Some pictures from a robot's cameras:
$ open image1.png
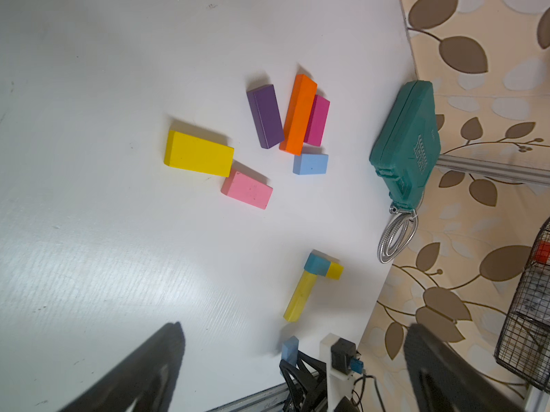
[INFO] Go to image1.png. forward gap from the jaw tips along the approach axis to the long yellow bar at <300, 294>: 236 mm
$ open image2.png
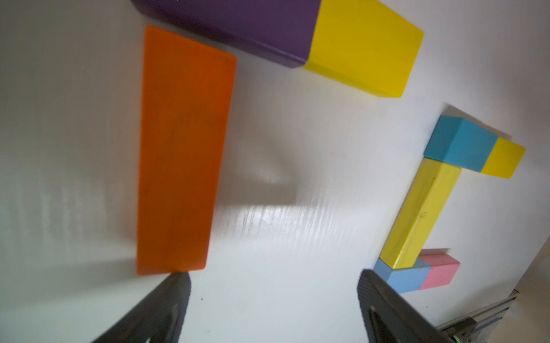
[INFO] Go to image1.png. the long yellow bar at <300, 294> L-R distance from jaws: 11 mm right
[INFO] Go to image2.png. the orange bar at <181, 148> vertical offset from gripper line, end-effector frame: 62 mm up
